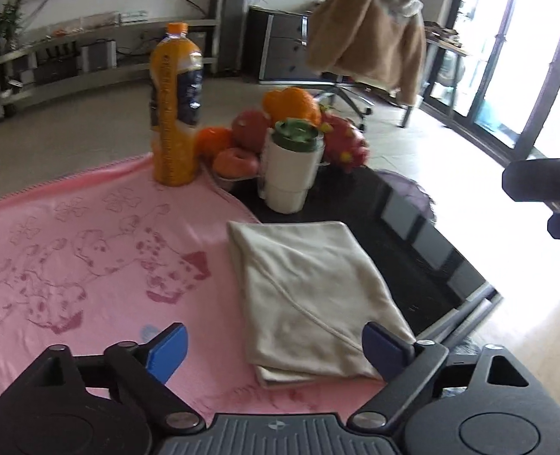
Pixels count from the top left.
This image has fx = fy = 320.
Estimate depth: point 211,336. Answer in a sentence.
From the lens, point 211,336 is about 32.5 cm away.
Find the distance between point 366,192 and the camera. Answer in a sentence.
Point 366,192 lies at roughly 61.8 cm from the camera.
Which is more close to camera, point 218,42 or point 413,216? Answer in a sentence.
Between point 413,216 and point 218,42, the nearer to the camera turns out to be point 413,216.
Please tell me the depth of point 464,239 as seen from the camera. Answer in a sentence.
From the look of it, point 464,239 is 127.4 cm from the camera.
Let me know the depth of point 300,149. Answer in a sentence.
From where the picture was taken, point 300,149 is about 45.6 cm away.
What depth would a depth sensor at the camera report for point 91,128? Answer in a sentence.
From where the picture was taken, point 91,128 is about 144.6 cm away.
